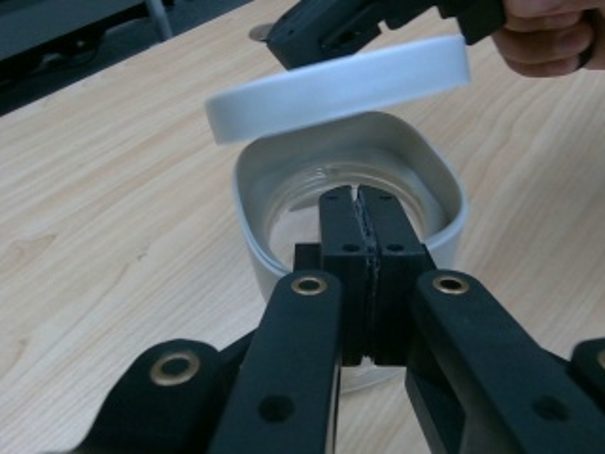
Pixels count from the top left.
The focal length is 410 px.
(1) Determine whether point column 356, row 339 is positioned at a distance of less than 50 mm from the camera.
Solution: no
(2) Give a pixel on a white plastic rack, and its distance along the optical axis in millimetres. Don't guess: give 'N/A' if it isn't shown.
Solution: N/A
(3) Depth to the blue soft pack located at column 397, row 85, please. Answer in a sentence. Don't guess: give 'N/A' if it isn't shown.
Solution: N/A
